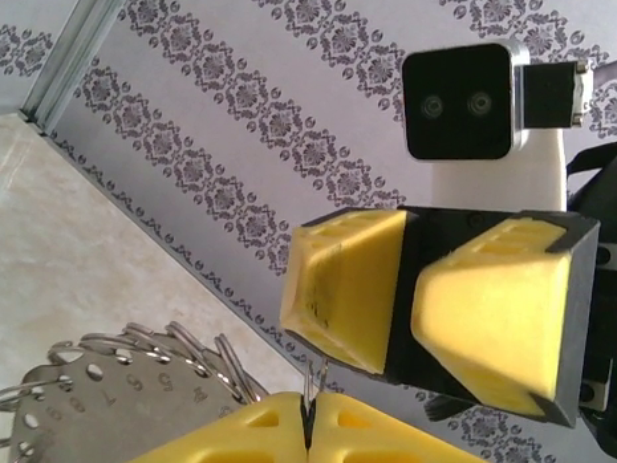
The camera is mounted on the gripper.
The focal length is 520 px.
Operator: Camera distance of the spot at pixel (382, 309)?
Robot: 0.176m.
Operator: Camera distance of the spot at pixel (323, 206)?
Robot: 0.701m.
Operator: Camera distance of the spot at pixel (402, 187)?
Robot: 0.668m.
